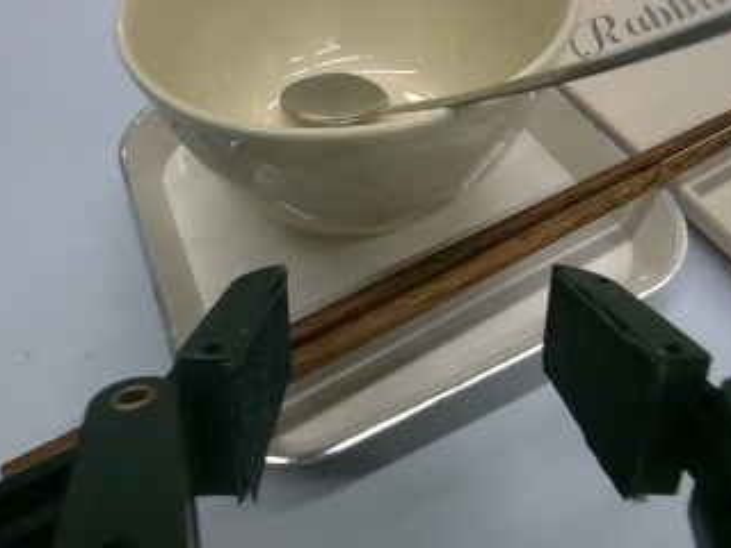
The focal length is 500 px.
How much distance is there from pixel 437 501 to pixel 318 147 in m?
0.089

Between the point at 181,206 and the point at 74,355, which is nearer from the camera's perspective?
the point at 74,355

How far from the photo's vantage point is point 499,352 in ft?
0.454

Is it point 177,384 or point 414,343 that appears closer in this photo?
point 177,384

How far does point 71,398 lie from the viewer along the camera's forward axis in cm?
14.2

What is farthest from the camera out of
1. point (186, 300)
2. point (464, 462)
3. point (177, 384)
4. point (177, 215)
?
point (177, 215)

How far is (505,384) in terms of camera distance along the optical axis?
13.6 cm

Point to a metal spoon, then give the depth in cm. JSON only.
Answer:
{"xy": [334, 97], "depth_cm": 17.2}

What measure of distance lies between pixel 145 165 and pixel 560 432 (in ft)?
0.527

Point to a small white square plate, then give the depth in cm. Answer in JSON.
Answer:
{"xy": [215, 240], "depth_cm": 16.7}

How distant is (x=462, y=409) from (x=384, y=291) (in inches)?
1.51

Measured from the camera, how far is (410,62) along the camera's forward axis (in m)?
0.186

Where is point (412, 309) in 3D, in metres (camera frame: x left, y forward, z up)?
(-0.013, 0.133, -0.010)

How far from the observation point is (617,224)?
16.2 centimetres

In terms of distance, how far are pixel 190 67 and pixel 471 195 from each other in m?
0.099

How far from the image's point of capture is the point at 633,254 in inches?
6.10

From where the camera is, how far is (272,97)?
0.180 metres

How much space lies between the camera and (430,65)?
18.3cm

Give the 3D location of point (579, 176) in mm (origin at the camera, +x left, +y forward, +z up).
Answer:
(-75, 172, 34)
